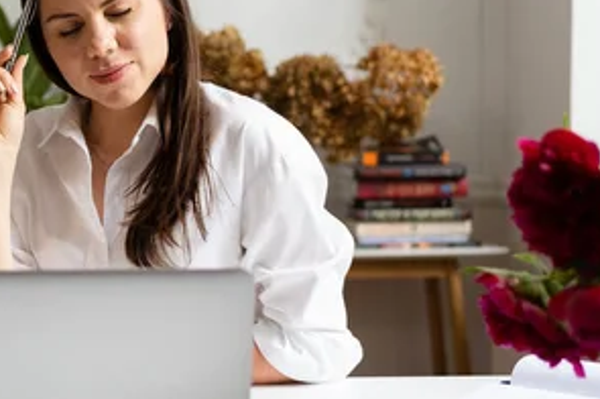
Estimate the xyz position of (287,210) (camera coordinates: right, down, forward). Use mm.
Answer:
(-19, 17, 2029)

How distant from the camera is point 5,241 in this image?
6.12 feet

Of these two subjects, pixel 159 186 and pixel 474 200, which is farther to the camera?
pixel 474 200

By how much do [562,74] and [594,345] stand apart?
7.51ft

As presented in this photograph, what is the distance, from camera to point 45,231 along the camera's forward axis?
216 cm

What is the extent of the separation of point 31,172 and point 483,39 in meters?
1.76

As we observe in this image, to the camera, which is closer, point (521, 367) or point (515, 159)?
point (521, 367)

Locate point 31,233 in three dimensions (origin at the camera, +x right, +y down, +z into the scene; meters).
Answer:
(-0.44, 0.06, 2.18)

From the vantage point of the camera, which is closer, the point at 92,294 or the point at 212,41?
the point at 92,294

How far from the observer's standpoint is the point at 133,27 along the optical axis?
1.96 m

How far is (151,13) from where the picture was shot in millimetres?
1996

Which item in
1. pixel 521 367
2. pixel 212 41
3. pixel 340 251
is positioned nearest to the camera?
pixel 521 367

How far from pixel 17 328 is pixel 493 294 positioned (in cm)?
41

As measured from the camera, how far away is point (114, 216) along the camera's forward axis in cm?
213

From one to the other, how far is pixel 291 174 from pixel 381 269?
4.05 ft

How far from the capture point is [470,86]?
11.9 ft

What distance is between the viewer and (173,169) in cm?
205

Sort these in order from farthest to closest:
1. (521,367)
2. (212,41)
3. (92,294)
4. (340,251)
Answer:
(212,41) → (340,251) → (521,367) → (92,294)

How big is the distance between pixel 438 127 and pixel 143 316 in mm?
2529

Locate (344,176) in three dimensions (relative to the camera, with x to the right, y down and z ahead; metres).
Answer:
(0.11, -0.06, 3.37)

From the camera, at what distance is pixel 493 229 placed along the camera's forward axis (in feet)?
11.9

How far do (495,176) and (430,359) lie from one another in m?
0.52

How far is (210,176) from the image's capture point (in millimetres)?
2077
